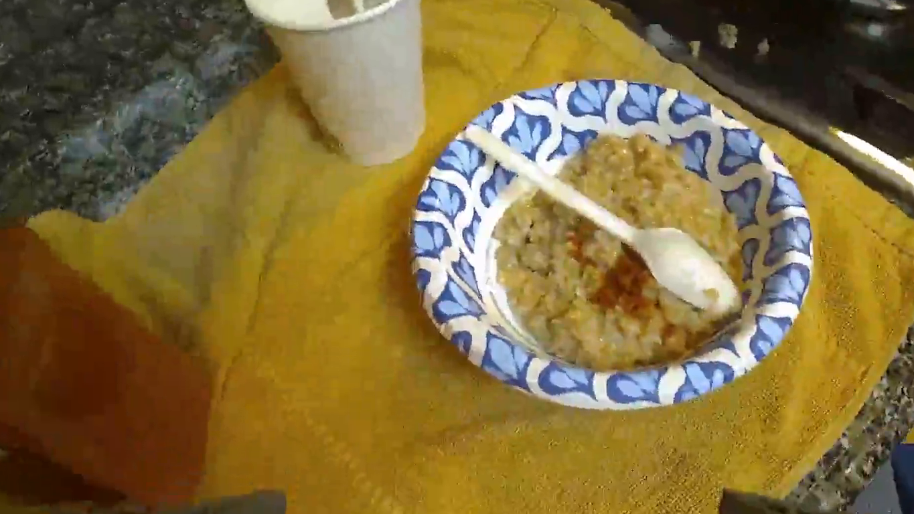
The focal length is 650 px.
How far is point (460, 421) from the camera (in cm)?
29.7
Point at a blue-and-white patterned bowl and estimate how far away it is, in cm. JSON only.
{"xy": [550, 123], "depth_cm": 34.2}
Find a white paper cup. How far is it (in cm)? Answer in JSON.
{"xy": [353, 67], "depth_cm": 30.2}
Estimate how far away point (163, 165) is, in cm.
39.8
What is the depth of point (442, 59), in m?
0.41
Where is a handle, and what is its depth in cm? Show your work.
Position in the image: (478, 137)
Opposite edges: (466, 129), (632, 240)
Size in the image = sqrt((632 - 466)^2 + (240 - 129)^2) = 200 px
True size: about 10.1 cm
Distance from the camera = focal length * true size / size in the image = 650 * 10.1 / 200 = 32.8 cm
